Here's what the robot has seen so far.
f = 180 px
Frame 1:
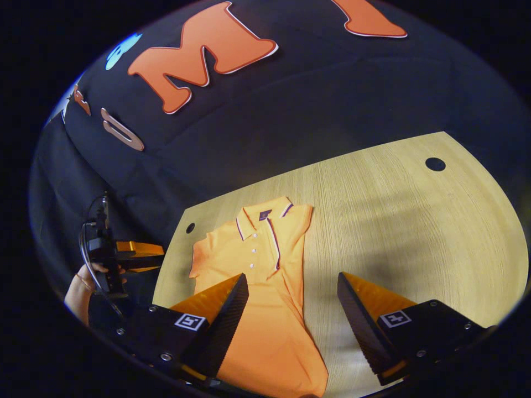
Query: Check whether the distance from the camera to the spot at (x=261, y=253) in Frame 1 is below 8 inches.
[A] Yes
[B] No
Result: B
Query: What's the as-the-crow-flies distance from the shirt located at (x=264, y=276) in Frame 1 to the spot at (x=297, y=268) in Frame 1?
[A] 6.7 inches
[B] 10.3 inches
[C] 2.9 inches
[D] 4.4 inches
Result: C
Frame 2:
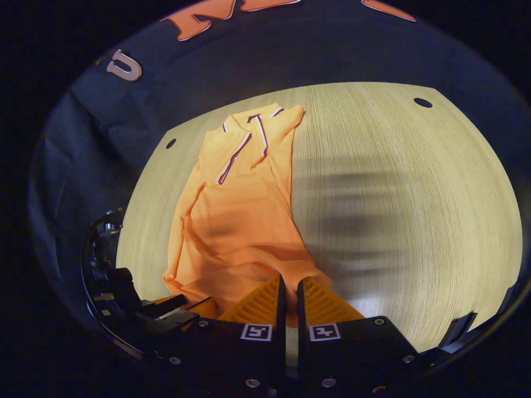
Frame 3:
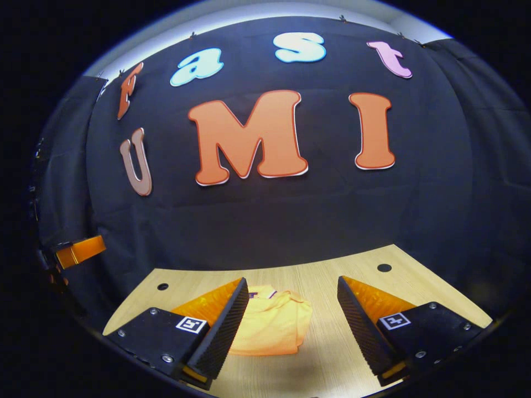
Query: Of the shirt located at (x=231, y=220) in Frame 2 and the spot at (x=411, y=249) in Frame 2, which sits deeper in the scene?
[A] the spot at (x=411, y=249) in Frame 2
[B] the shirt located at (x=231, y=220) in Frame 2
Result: B
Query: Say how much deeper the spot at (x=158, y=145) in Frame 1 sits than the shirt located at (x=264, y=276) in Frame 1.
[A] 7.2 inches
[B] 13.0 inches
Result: A
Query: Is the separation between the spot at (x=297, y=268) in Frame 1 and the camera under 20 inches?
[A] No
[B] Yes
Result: B
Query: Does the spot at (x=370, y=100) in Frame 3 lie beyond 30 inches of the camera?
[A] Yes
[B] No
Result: B
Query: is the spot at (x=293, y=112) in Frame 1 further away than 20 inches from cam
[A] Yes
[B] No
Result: B
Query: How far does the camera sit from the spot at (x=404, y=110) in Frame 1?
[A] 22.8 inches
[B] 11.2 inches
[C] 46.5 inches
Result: B
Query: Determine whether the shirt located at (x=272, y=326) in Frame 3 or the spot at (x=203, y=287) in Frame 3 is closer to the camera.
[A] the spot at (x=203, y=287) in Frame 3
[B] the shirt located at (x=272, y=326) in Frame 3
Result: B
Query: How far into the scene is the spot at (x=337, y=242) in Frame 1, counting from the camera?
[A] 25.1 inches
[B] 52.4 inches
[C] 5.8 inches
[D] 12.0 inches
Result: D
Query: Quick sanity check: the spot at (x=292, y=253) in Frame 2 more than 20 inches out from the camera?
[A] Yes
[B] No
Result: B
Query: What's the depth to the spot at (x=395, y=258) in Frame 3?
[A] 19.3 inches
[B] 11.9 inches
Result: A
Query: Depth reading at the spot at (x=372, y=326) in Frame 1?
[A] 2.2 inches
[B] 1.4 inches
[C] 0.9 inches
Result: A
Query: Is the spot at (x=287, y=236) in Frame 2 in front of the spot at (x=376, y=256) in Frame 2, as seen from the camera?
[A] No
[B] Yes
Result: A
